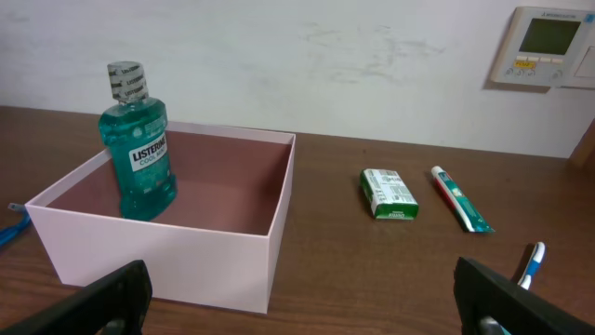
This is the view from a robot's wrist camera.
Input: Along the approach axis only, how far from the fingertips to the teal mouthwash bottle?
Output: Approx. 212 millimetres.
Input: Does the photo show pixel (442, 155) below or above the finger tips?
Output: Above.
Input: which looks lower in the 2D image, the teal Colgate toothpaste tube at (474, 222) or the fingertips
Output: The fingertips.
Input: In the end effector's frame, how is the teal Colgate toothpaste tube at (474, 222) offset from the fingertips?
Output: Right: 231 millimetres, down: 156 millimetres and forward: 253 millimetres.
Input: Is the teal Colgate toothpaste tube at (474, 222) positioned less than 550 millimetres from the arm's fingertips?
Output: Yes.
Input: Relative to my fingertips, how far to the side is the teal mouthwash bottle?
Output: Left: 159 millimetres.
